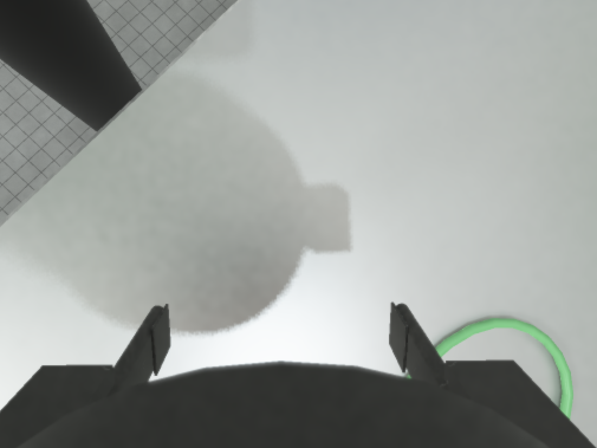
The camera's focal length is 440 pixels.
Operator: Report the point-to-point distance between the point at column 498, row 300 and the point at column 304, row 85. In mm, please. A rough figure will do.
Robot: 138
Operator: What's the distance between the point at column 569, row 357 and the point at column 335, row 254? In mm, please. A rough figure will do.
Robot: 127
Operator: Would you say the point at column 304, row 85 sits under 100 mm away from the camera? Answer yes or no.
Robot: no
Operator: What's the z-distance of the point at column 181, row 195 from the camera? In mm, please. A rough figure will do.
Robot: 191
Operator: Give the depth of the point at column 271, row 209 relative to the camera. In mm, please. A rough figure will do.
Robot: 197
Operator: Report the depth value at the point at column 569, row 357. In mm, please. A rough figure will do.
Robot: 218
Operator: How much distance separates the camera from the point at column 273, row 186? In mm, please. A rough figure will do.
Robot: 198
